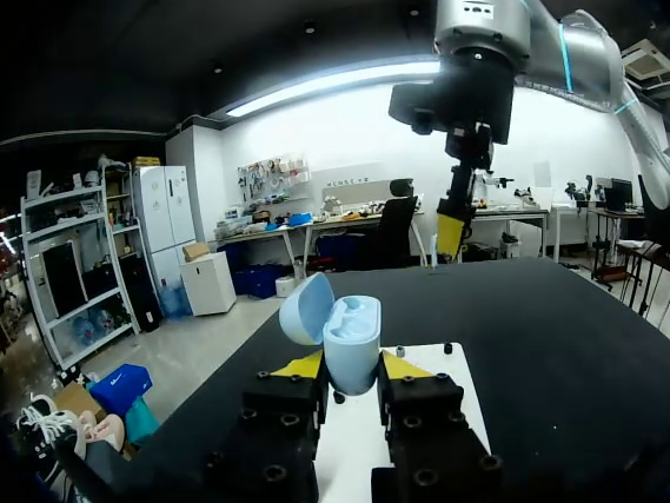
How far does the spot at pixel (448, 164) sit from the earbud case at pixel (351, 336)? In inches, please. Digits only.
121.4

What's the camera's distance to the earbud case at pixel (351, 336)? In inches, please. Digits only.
3.8

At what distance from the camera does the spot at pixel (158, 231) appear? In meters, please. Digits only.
2.517

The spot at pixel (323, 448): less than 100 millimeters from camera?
no

